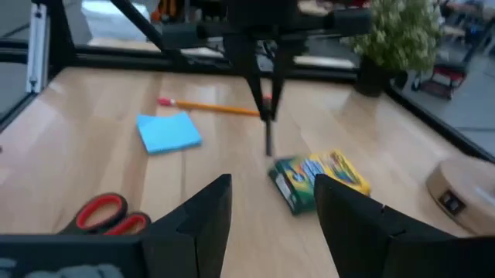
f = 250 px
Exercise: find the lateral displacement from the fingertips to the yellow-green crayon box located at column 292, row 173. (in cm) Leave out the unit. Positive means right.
4.2
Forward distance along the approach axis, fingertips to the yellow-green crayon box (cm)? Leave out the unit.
17.3
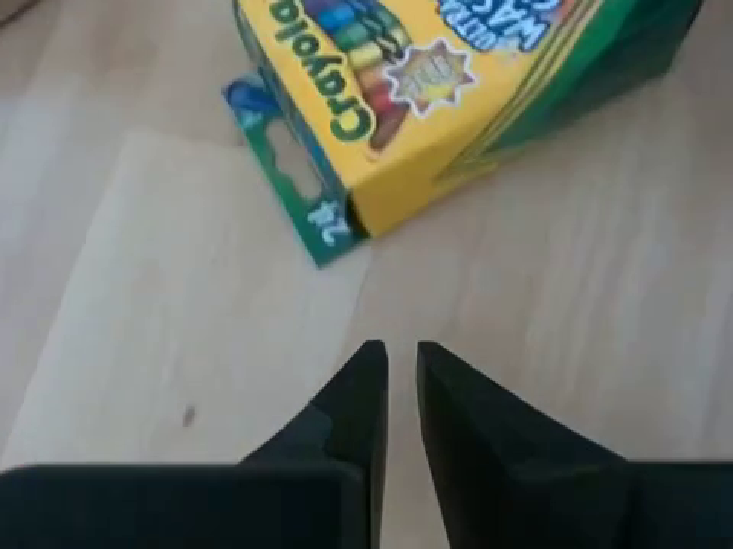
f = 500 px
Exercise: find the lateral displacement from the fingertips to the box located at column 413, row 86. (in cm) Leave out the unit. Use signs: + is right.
0.3
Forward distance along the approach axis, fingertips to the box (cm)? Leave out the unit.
3.4
